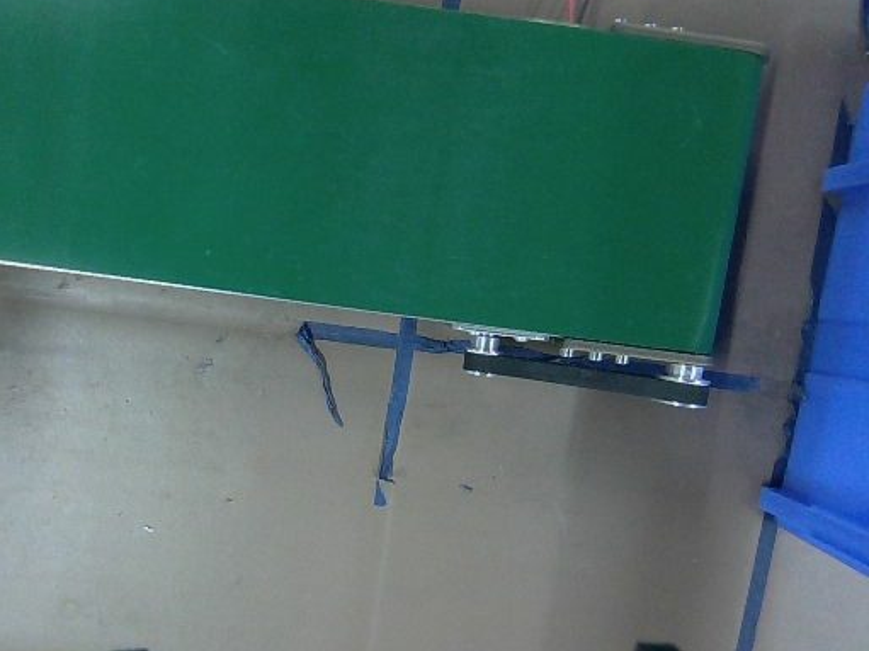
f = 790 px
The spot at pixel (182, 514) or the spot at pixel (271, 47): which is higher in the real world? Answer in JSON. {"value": "spot at pixel (271, 47)"}
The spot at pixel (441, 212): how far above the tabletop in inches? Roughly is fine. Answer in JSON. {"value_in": 3}
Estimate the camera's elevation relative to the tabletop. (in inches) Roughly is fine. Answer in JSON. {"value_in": 19}
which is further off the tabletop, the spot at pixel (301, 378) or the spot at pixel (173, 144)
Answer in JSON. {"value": "spot at pixel (173, 144)"}
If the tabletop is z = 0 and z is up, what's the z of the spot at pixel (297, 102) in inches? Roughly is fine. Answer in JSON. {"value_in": 3}
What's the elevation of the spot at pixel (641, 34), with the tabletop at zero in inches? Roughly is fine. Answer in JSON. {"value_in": 3}
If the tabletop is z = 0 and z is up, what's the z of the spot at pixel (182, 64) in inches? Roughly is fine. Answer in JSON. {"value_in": 3}
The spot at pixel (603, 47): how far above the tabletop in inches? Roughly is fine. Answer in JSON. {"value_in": 3}
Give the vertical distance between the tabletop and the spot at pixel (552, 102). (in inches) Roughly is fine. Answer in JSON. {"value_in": 3}
